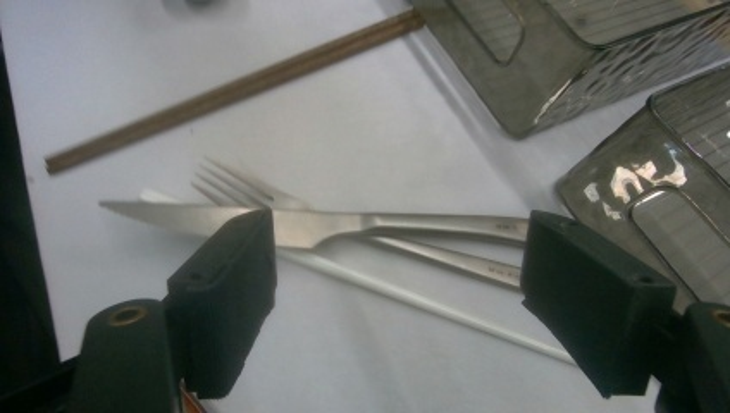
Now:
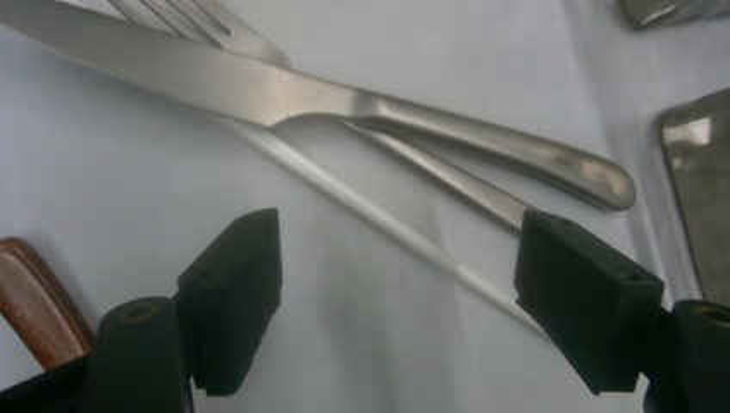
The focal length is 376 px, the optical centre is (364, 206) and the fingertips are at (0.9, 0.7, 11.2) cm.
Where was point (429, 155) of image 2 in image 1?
[416, 243]
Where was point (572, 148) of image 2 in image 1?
[505, 217]
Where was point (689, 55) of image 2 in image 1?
[558, 145]
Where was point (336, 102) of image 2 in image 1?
[349, 224]
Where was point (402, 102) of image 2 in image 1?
[389, 215]
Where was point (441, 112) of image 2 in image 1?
[416, 215]
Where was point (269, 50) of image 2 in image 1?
[298, 204]
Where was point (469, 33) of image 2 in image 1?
[419, 166]
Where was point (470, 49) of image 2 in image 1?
[422, 174]
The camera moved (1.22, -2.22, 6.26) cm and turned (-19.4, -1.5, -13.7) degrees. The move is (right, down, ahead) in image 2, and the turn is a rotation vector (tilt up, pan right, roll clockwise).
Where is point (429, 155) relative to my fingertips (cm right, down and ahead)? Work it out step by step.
Same point in image 1: (416, 243)
Lens distortion: small
With the camera's turn undone = (416, 243) rotated by (19.4, 1.5, 13.7) degrees = (432, 128)
Parallax in y = 128 − 155 = -27 px
Pixels from centre = 128 − 206 = -78 px
Depth = (focal length × move down − pixels from centre × move ahead) ÷ parallax = (376 × (-2.22) − (-78) × 6.26) ÷ (-27) = (-834.72 − (-488.28)) ÷ (-27) = -346.44 ÷ (-27) = 12.8 cm
Right of the camera = (x − centre x) × depth ÷ focal length = (429 − 364) × 12.8 ÷ 376 = 2.2 cm
Down from the camera = (y − centre y) × depth ÷ focal length = (155 − 206) × 12.8 ÷ 376 = -1.7 cm
Offset = (right, down, depth) − fingertips = (2.2, -1.7, 12.8) − (0.9, 0.7, 11.2) = (1.3, -2.4, 1.6) cm
Between the fingers? no
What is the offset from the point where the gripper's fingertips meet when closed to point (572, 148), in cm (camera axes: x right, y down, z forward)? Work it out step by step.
Same point in image 1: (505, 217)
Lens distortion: small
With the camera's turn undone = (505, 217) rotated by (19.4, 1.5, 13.7) degrees = (530, 123)
Parallax in x = 530 − 572 = -42 px
Pixels from centre = 530 − 364 = 166 px
Depth = (focal length × move right − pixels from centre × move ahead) ÷ parallax = (376 × 1.22 − 166 × 6.26) ÷ (-42) = (458.72 − 1039.16) ÷ (-42) = -580.44 ÷ (-42) = 13.8 cm
Right of the camera = (x − centre x) × depth ÷ focal length = (572 − 364) × 13.8 ÷ 376 = 7.6 cm
Down from the camera = (y − centre y) × depth ÷ focal length = (148 − 206) × 13.8 ÷ 376 = -2.1 cm
Offset = (right, down, depth) − fingertips = (7.6, -2.1, 13.8) − (0.9, 0.7, 11.2) = (6.7, -2.8, 2.6) cm
Between the fingers? no
